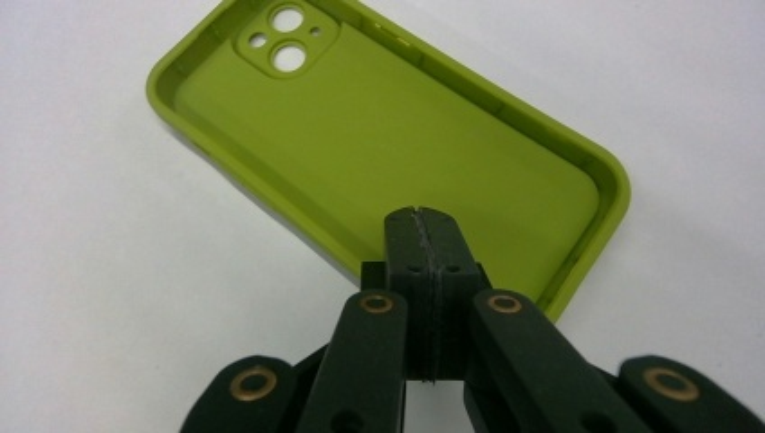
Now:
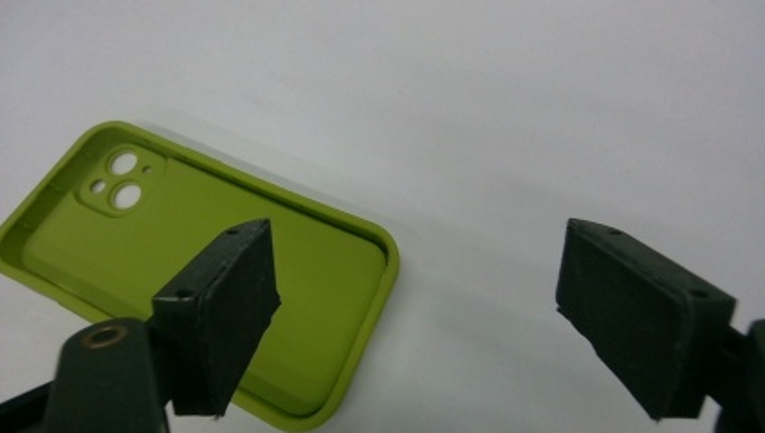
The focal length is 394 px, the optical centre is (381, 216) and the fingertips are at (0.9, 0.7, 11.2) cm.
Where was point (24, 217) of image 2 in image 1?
[180, 58]
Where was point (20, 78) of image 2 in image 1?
out of view
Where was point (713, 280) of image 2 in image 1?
out of view
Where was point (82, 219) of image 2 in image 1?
[239, 73]
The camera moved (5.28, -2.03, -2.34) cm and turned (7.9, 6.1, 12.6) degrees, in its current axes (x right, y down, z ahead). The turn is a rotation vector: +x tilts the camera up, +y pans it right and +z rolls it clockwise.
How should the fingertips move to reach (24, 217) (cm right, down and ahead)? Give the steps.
Match in image 1: (180, 58)
Lens distortion: small
With the camera's turn undone = (180, 58) rotated by (-7.9, -6.1, -12.6) degrees = (108, 162)
Shift in x = 108 − 24 = 84 px
Pixels from centre = 108 − 381 = -273 px
Depth = (focal length × move right − pixels from centre × move ahead) ÷ shift = (394 × 5.28 − (-273) × (-2.34)) ÷ 84 = (2080.32 − 638.82) ÷ 84 = 1441.5 ÷ 84 = 17.2 cm
Right of the camera ≈ -15.8 cm
Down from the camera ≈ 0.1 cm
Offset = (right, down, depth) − fingertips = (-15.8, 0.1, 17.2) − (0.9, 0.7, 11.2) = (-16.7, -0.6, 6.0) cm
Would closing now pinch that exact spot? no
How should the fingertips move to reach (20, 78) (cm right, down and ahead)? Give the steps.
Match in image 1: out of view, so can't triangulate
Depth ≈ 20.5 cm
Right of the camera = (x − centre x) × depth ÷ focal length = (20 − 381) × 20.5 ÷ 394 = -18.8 cm
Down from the camera = (y − centre y) × depth ÷ focal length = (78 − 216) × 20.5 ÷ 394 = -7.2 cm
Offset = (right, down, depth) − fingertips = (-18.8, -7.2, 20.5) − (0.9, 0.7, 11.2) = (-19.7, -7.9, 9.3) cm
Would closing now pinch that exact spot? no
